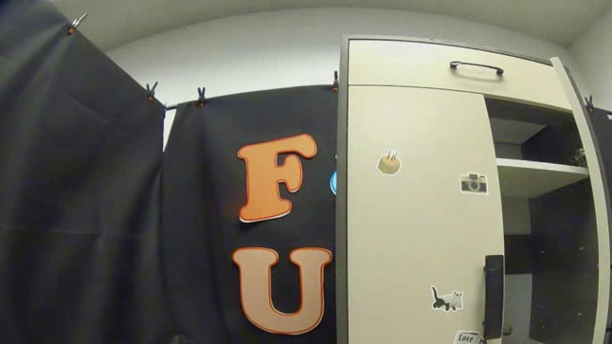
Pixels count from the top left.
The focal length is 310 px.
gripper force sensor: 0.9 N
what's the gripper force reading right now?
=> The gripper force reads 0.9 N.
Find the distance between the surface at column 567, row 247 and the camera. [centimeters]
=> In this image, the depth of the surface at column 567, row 247 is roughly 46.6 cm.
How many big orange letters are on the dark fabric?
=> There are two big orange letters.
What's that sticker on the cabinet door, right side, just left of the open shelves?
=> a camera sticker
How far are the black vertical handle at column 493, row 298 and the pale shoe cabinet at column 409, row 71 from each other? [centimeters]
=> As the crow flies, the black vertical handle at column 493, row 298 to the pale shoe cabinet at column 409, row 71 is 47.5 cm.
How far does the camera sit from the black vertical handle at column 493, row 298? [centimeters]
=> The distance from the camera to the black vertical handle at column 493, row 298 is 32.9 cm.
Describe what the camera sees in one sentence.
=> A cream cabinet with stickers and an open shelf section stands beside black fabric hung with clips, which has big orange letters on it.
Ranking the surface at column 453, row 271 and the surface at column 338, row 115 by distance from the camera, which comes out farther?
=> In this photo, of the surface at column 453, row 271 and the surface at column 338, row 115, the more distant one is the surface at column 338, row 115.
